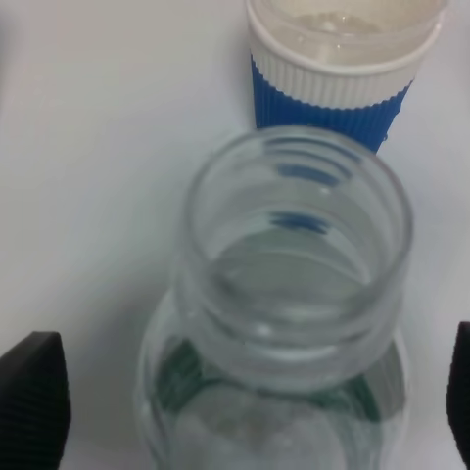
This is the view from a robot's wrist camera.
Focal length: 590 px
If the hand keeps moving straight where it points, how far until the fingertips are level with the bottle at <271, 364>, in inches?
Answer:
3.7in.
